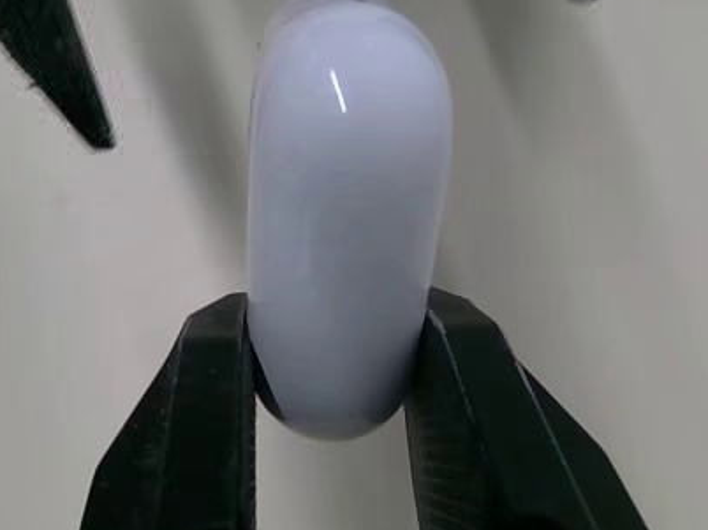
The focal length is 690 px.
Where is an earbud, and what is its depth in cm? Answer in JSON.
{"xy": [353, 97], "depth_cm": 6.8}
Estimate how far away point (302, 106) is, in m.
0.069
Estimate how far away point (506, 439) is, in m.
0.065
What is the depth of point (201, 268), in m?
0.168
